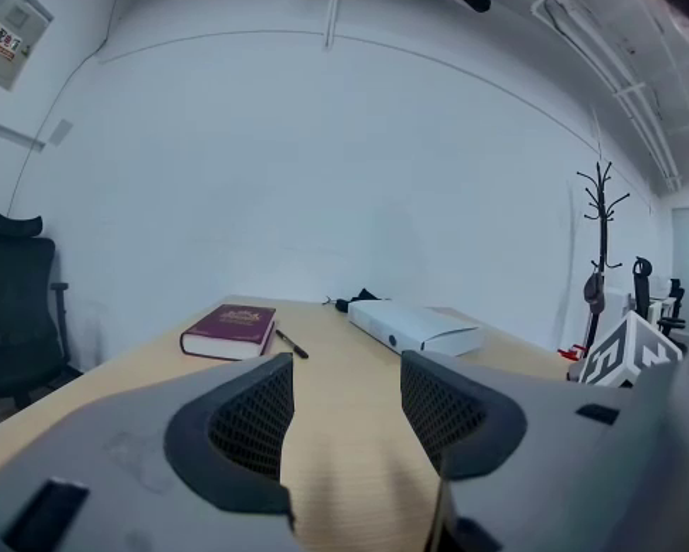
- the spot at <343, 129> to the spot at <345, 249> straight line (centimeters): 53.1
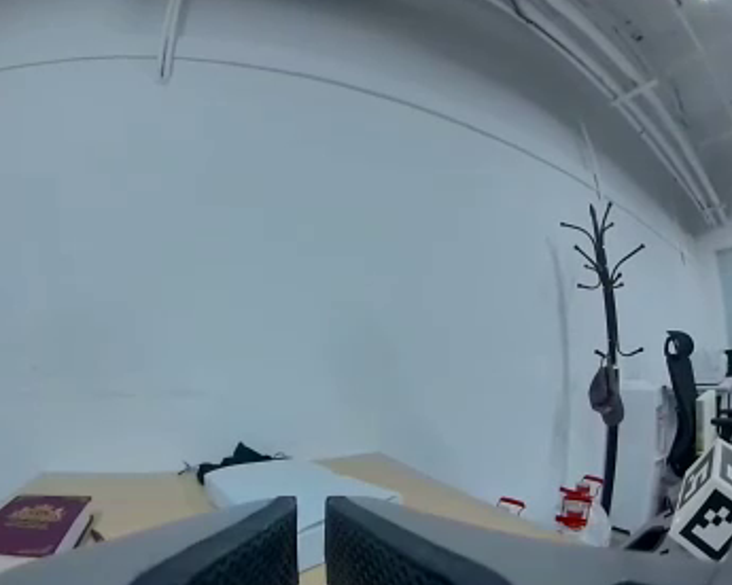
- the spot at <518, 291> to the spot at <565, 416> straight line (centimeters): 67.9
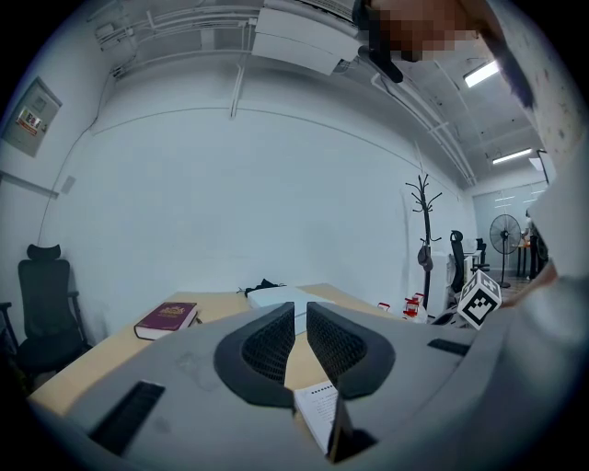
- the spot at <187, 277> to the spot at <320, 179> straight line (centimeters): 112.0
